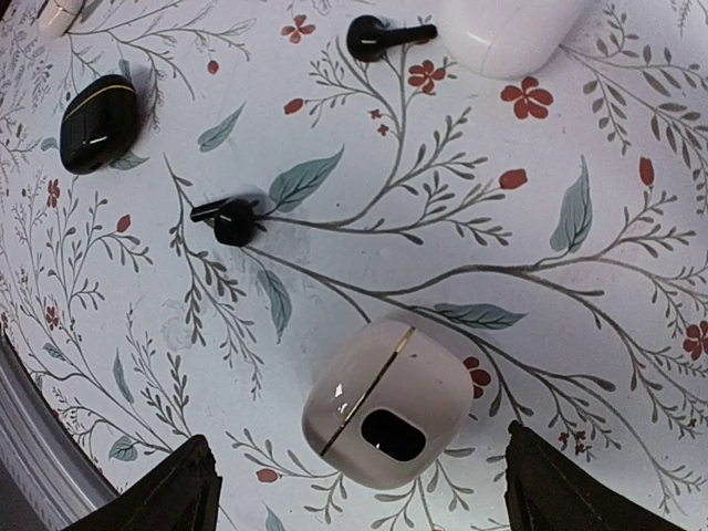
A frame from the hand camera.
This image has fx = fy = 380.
> How far ahead, along the approach direction, is the closed beige case @ x=387, y=404 from the gripper fingers (cm)?
1.1 cm
> How far sideways must you move the gripper to be aligned with the closed beige case @ x=387, y=404 (cm)?
right by 0.8 cm
> Is the black case @ x=97, y=122 right of the gripper or left of it?
a: left b: right
a: left
> Suppose you drive the end effector forward by 22 cm. Would you still come up short of the black case @ x=97, y=122?
a: Yes b: No
b: No
